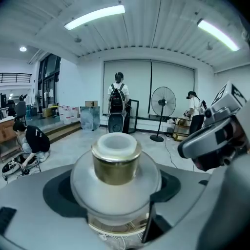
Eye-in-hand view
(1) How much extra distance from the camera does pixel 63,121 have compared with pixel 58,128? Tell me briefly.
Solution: Roughly 0.44m.
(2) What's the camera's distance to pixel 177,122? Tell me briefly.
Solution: Close to 2.24m.
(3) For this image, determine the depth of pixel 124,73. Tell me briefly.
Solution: Roughly 2.35m.
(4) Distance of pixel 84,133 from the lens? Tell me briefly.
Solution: Somewhere near 2.01m.
